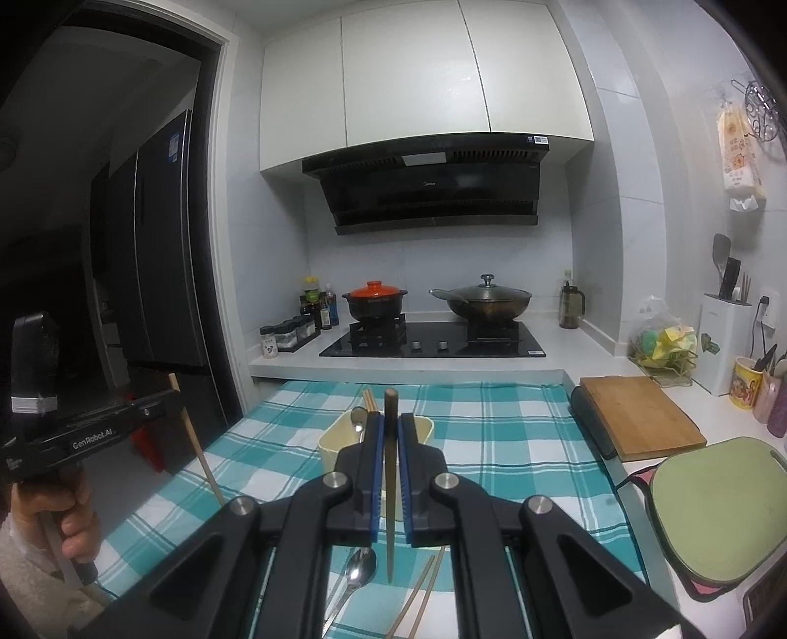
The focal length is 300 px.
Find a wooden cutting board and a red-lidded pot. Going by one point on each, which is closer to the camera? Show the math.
Wooden cutting board: at (635, 418), depth: about 43.2 cm
Red-lidded pot: at (375, 303), depth: about 109.3 cm
Depths: 43.2 < 109.3
Closer to the camera: wooden cutting board
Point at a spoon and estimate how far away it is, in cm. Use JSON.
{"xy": [362, 566], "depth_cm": 31.5}
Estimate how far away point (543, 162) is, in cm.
104.4
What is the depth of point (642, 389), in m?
0.52
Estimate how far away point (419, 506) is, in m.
0.07
